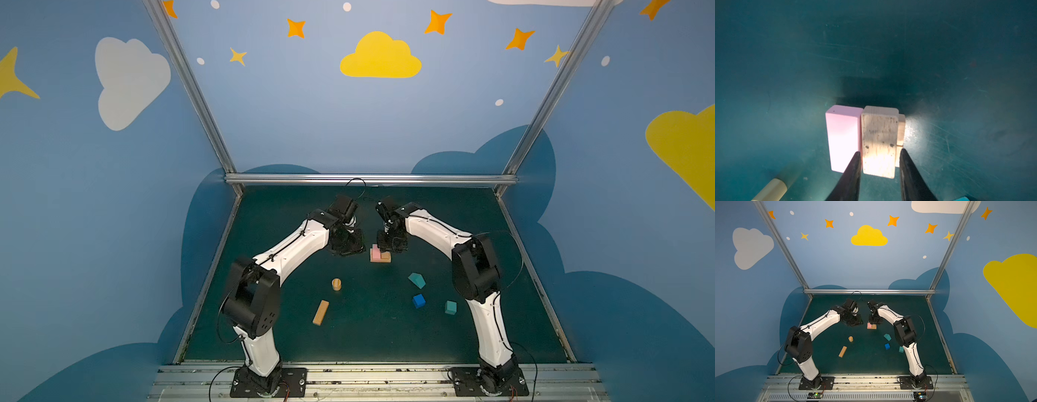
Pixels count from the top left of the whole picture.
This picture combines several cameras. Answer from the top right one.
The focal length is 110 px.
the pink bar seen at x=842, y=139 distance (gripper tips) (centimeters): 3.1
